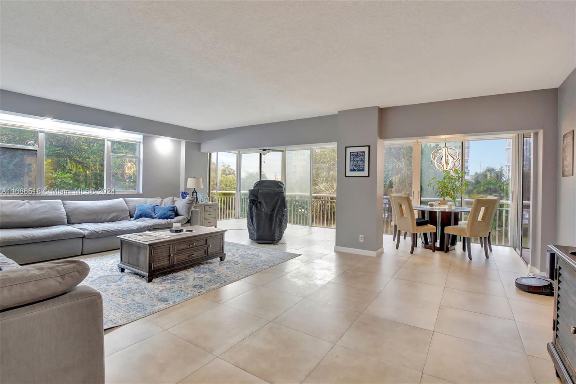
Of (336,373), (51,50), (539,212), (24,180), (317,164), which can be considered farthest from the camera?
(317,164)

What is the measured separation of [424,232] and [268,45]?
416cm

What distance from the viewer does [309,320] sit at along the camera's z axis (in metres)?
2.38

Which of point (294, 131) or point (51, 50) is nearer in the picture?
point (51, 50)

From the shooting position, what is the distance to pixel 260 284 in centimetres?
320

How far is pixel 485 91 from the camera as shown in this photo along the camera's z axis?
3.72 metres

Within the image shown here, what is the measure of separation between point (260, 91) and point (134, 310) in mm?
3048

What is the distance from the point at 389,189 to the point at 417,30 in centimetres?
465

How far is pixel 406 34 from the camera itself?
7.65ft

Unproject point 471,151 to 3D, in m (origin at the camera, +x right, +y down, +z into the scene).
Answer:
(3.80, -0.83, 5.75)

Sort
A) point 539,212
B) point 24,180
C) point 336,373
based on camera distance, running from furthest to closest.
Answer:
point 24,180 > point 539,212 > point 336,373

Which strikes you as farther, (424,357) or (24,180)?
(24,180)

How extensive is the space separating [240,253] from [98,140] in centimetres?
389

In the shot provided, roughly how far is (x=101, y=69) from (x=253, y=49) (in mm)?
1938

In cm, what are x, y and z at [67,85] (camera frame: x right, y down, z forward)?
(-304, -147, 383)

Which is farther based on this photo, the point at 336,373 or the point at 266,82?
the point at 266,82

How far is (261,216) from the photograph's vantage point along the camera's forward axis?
216 inches

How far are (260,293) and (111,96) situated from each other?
375cm

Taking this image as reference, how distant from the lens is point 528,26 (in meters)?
2.19

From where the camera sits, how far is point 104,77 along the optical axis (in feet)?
11.6

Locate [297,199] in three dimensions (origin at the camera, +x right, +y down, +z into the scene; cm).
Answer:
(27, 22, 797)

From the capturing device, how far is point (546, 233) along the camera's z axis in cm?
357

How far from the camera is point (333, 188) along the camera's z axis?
7.60 m
